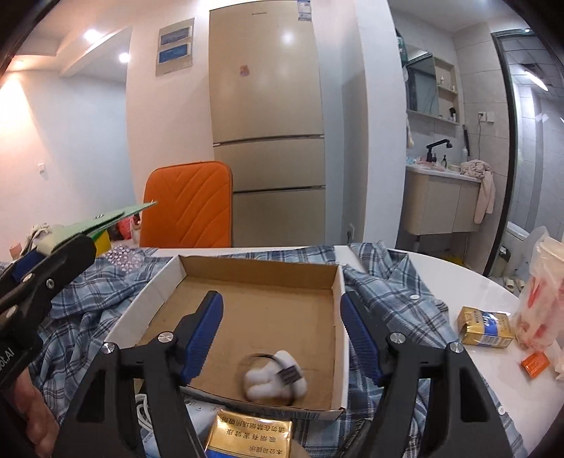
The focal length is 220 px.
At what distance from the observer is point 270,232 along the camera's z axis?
3.574ft

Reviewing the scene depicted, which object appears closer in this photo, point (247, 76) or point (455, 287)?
point (455, 287)

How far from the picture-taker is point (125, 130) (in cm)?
231.0

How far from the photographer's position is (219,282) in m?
0.304

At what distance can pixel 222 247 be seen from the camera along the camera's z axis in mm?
459

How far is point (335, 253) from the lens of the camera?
1.302ft

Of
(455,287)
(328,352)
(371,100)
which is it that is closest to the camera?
(328,352)

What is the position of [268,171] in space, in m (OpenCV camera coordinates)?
(-0.063, -0.304, 0.966)

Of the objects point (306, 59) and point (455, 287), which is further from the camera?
point (306, 59)

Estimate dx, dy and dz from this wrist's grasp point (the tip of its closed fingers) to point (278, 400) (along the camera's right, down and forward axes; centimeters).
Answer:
(-0.4, 10.0, 1.5)

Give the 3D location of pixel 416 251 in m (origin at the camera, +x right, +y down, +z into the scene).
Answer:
(1.140, 0.119, 1.582)

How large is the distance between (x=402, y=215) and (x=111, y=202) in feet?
11.139

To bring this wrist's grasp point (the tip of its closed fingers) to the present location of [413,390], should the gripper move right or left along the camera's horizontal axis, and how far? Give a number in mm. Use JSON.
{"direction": "right", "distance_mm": 40}

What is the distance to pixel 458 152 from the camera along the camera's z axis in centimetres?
129.3

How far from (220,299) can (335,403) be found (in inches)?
4.90

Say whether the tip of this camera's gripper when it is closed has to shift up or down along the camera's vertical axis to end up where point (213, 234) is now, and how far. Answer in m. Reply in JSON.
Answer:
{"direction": "up", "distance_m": 0.043}

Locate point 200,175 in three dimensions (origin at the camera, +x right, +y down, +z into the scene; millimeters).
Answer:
(-190, -144, 468)

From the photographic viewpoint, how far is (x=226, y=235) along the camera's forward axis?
1.496 feet

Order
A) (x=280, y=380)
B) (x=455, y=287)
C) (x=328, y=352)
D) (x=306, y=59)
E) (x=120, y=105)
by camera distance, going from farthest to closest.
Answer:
(x=120, y=105) > (x=306, y=59) > (x=455, y=287) > (x=328, y=352) > (x=280, y=380)

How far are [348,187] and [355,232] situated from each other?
1.049 feet

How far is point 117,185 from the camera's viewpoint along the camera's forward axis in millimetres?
2380

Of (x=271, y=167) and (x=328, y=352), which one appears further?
(x=271, y=167)

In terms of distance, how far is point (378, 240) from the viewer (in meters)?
1.195

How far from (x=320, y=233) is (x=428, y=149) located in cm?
116.0

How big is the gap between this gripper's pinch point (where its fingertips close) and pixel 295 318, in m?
0.130

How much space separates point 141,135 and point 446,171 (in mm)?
2217

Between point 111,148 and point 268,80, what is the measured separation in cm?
275.4
